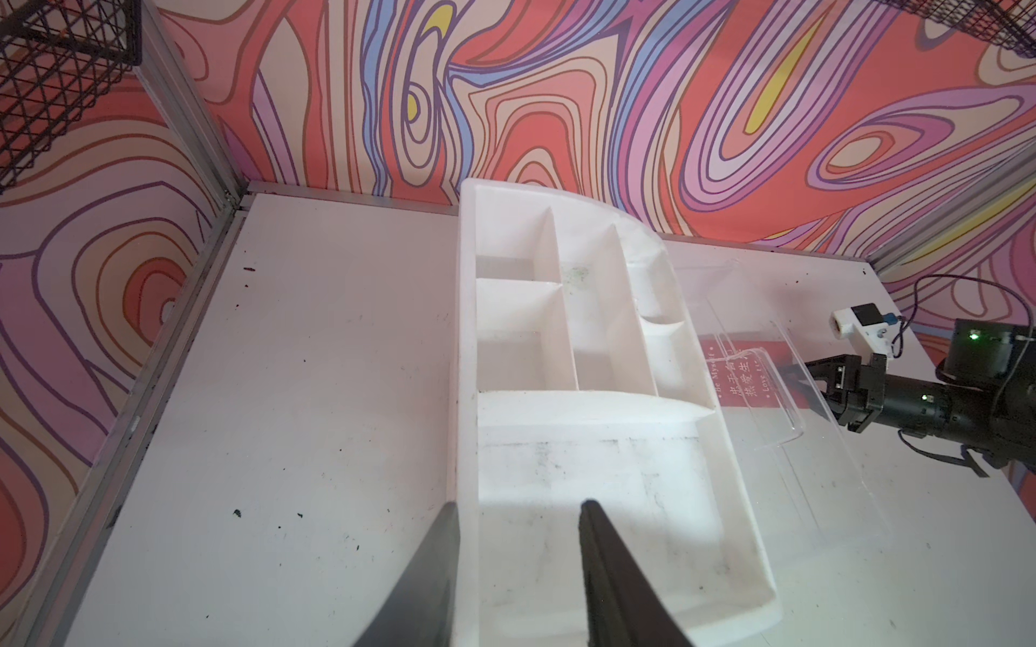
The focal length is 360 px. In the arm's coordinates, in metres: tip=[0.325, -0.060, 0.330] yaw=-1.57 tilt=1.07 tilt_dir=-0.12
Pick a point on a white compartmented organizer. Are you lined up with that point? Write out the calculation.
White compartmented organizer: at (588, 414)
Spot straight below the gripper: (450, 560)
Offset right in the image ≈ 0.063 m
Offset up in the image ≈ 0.065 m
Image right, in the arm's axes = (cos(yaw), sin(yaw)) = (cos(-1.57), sin(-1.57)) = (0.001, -1.000)
Image up, in the arm's axes = (-sin(yaw), cos(yaw)) = (1.000, 0.001)
Move = offset right · image right + offset up · image up = 0.063 · (0.001, -1.000) + 0.065 · (1.000, 0.001) = (0.065, -0.063) m
Target = tip + move = (0.325, -0.060) + (0.065, -0.063) = (0.390, -0.123) m
Length of the move = √(0.065² + (-0.063)²) = 0.091 m
Lined up (within 0.02 m)? 0.091 ≥ 0.02, so no
